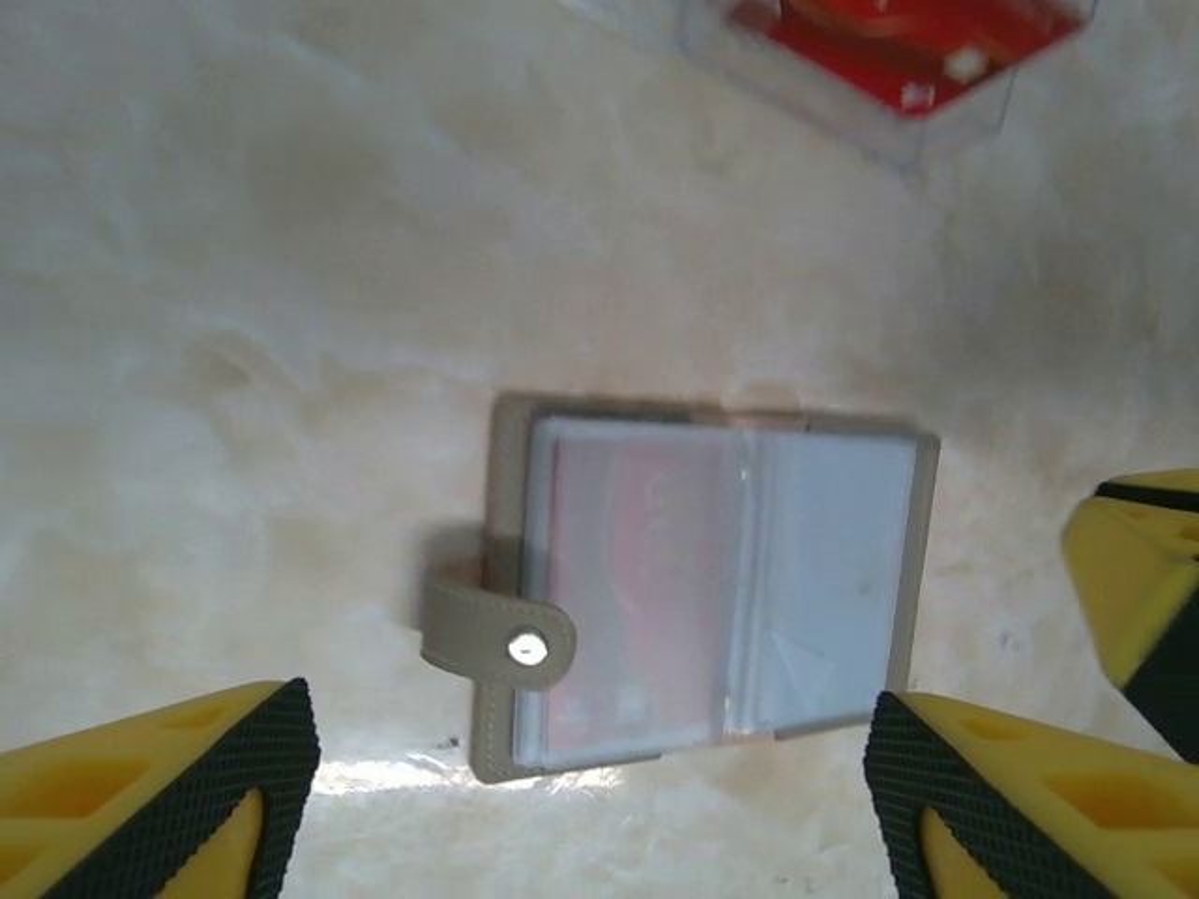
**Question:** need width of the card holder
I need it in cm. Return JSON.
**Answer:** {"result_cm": 10.3}

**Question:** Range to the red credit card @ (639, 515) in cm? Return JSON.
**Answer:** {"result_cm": 20.5}

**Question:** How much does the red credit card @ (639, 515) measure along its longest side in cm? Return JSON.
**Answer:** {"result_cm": 9.0}

